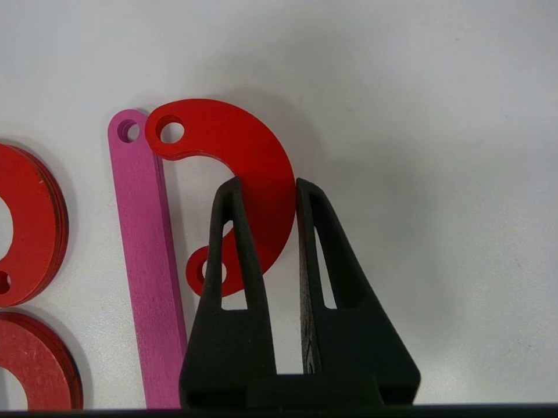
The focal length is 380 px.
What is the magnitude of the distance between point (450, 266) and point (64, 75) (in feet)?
0.546

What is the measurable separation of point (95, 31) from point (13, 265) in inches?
3.99

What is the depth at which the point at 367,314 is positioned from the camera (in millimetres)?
79

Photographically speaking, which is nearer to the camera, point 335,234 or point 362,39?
point 335,234

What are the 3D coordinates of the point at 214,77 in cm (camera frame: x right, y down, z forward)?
(-2.5, -5.0, 14.2)

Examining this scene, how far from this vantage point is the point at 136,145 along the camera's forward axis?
0.450 feet

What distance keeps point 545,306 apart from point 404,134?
0.073 meters

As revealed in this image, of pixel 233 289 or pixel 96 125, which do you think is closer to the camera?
pixel 233 289

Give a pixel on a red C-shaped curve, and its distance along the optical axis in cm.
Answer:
(248, 157), 12.3 cm

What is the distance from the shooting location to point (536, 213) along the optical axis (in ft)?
0.431

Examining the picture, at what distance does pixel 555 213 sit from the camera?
0.430 feet

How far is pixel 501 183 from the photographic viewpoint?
5.22 inches

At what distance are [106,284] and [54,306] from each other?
2.6cm

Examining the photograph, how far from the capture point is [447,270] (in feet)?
0.440

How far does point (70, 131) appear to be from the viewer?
0.483 feet

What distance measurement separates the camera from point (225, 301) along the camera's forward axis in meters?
0.143

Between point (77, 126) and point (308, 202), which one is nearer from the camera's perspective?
point (308, 202)

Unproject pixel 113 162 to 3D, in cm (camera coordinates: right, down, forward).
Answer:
(-6.4, -1.8, 13.8)

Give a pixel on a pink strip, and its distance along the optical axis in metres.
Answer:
(146,249), 0.137 metres
